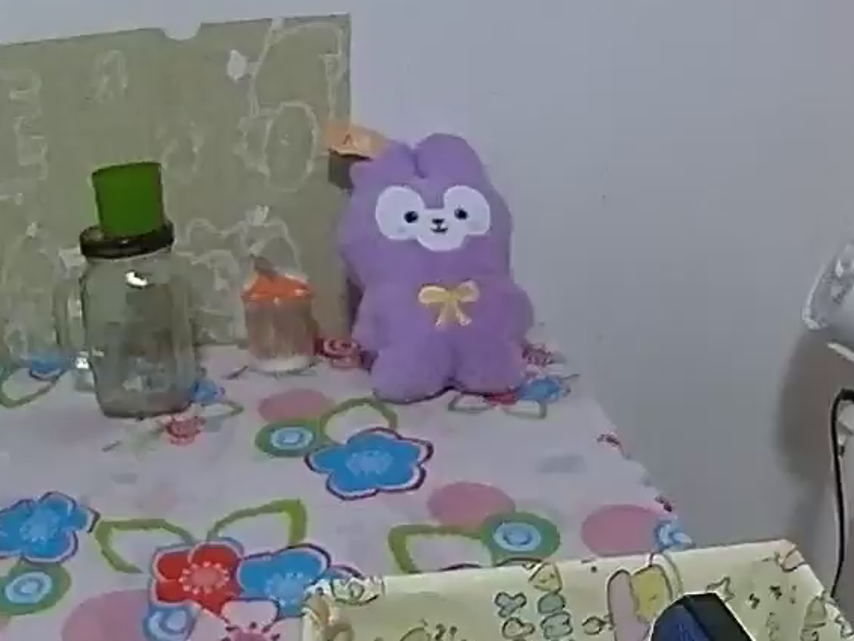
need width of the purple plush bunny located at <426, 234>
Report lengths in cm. roughly 12.1 centimetres
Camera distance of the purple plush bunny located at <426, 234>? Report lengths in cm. roughly 70.5 centimetres
